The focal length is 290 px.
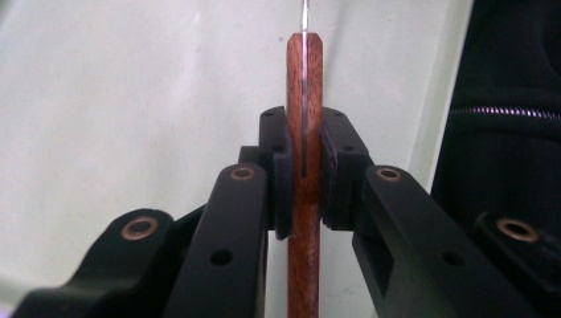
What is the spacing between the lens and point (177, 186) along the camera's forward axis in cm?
15.7

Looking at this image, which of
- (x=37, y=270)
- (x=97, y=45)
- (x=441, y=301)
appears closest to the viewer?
(x=441, y=301)

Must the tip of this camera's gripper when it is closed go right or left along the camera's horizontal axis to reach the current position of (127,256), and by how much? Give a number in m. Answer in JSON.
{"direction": "left", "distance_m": 0.034}

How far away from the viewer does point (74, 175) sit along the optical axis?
152mm

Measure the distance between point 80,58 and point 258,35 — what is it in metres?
0.104

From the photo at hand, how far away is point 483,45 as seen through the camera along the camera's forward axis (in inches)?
7.49

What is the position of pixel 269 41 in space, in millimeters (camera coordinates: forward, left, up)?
(178, 7, 73)

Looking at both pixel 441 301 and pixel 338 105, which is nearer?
pixel 441 301

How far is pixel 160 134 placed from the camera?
0.161 m

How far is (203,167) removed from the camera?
0.527 feet

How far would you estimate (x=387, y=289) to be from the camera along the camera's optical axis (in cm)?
6.9

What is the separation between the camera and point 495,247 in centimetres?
6.0

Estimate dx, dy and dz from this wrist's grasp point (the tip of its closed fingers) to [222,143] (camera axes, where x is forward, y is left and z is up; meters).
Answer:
(0.056, 0.038, 0.004)

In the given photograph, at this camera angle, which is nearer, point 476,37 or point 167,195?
point 167,195

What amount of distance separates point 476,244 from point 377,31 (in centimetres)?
16.2

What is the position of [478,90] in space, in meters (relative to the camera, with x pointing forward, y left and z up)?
(0.176, -0.122, 0.042)

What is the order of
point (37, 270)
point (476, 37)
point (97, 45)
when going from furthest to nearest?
point (476, 37), point (97, 45), point (37, 270)

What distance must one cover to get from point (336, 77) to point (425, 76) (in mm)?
60

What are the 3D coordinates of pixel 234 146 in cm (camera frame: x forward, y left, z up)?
(16.5, 2.6, 0.7)

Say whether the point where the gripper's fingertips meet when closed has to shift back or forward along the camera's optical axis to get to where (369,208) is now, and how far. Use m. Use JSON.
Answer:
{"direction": "back", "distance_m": 0.032}

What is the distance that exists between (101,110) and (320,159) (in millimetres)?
133

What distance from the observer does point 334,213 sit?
88 millimetres

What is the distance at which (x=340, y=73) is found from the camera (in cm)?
18.0

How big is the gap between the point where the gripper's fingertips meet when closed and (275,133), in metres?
0.017

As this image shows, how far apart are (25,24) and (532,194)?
29.7 centimetres

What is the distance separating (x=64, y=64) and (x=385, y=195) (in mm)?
184

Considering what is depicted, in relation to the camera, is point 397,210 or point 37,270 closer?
point 397,210
